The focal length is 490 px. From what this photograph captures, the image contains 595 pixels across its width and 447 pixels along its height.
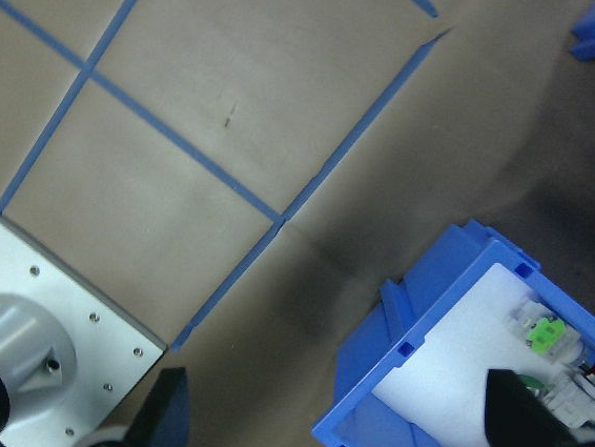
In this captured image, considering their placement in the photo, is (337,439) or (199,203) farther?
(199,203)

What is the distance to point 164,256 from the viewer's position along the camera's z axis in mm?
503

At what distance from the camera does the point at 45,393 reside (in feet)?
1.645

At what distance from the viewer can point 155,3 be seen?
1.474 ft

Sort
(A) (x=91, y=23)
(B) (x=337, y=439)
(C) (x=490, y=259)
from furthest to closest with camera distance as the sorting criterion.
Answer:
1. (A) (x=91, y=23)
2. (B) (x=337, y=439)
3. (C) (x=490, y=259)

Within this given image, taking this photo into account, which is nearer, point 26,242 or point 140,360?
point 26,242

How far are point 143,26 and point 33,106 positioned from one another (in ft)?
0.463

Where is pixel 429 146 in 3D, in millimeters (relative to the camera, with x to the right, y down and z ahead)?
(119, -69, 441)

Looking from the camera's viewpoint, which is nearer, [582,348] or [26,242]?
[582,348]

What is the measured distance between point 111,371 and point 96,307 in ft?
0.243

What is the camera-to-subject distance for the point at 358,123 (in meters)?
0.446

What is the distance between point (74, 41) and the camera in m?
0.462

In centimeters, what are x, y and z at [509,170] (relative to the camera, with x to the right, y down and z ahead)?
(18.8, -4.7, 43.5)

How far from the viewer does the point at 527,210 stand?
44.0 centimetres

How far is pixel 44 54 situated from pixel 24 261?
0.667 ft

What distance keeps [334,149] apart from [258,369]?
9.58 inches

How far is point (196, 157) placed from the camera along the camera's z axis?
0.475 m

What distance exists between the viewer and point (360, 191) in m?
0.459

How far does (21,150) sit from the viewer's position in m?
0.494

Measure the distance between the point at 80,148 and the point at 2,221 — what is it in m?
0.106

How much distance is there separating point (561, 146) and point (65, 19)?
18.45 inches

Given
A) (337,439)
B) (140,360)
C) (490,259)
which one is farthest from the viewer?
(140,360)

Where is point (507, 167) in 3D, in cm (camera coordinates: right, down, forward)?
(18.6, -4.9, 43.5)
